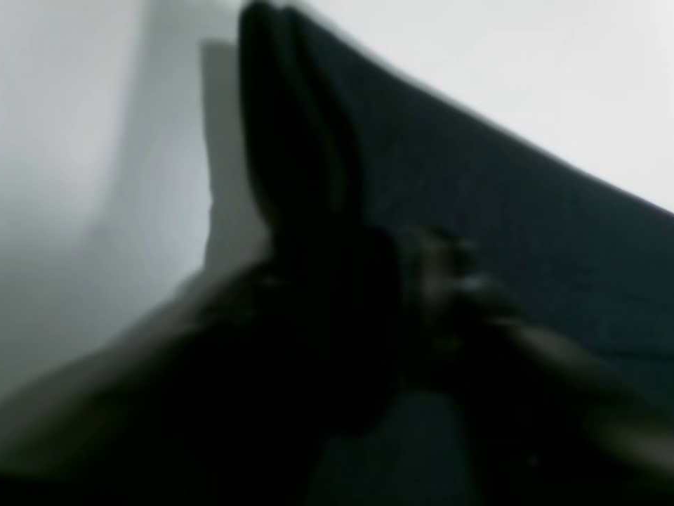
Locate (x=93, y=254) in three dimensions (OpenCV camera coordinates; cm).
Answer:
(-5.5, 0.0, 9.1)

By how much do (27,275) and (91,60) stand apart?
5.1 centimetres

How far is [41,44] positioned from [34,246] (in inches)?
1.77

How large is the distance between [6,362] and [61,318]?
0.041 ft

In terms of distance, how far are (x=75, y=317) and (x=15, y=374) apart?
0.050ft

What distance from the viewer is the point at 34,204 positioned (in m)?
0.086

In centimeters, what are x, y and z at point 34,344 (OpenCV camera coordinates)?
(-6.5, 1.9, 8.5)

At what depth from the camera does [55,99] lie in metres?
0.089

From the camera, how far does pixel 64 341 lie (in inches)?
3.43

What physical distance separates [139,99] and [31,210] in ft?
0.115

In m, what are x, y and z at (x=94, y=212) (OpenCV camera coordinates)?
(-0.055, -0.009, 0.091)

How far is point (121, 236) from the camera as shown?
9.3 cm

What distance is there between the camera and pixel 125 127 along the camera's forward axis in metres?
0.095

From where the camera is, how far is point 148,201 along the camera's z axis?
0.096m

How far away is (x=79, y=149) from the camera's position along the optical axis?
0.090m

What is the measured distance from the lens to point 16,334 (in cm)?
8.4

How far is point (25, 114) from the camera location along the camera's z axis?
0.087 meters
